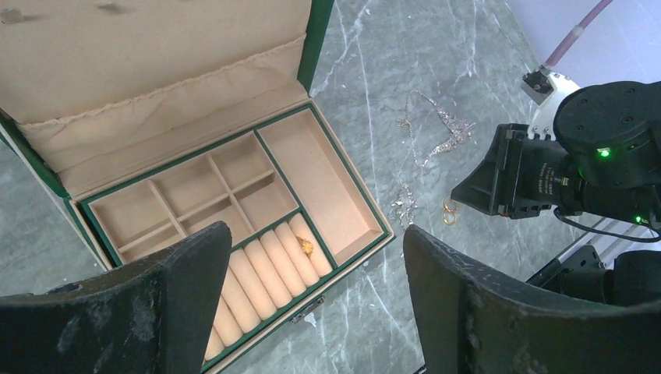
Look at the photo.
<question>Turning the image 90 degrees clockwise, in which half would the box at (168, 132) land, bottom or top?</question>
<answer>top</answer>
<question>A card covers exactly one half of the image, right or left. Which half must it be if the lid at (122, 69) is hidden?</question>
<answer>left</answer>
